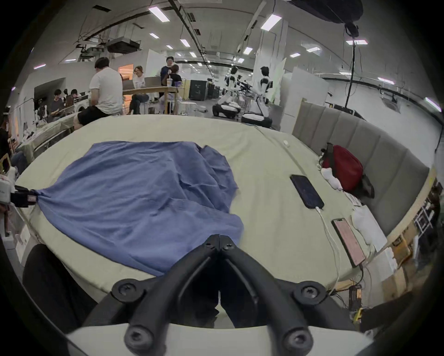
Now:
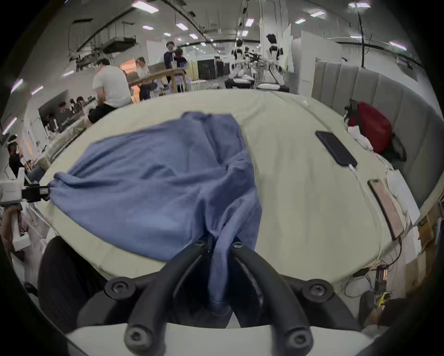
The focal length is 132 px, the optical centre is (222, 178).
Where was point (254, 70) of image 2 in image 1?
[242, 98]
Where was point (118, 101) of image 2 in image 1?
[109, 108]
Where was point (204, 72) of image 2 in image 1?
[194, 92]
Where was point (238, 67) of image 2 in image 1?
[228, 94]
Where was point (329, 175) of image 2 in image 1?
[297, 215]
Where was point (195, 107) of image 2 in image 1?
[187, 136]
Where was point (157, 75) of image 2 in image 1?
[151, 89]
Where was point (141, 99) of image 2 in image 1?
[130, 110]
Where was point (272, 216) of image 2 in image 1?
[249, 248]
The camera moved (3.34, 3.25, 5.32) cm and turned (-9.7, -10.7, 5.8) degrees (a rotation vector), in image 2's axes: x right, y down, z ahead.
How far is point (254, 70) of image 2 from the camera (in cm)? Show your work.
Same point in image 1: (242, 98)
Lens distortion: too large to triangulate
Depth by eye: about 268.0 cm
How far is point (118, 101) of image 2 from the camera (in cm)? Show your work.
Same point in image 1: (109, 108)
Lens distortion: too large to triangulate
Depth by eye: about 111.0 cm
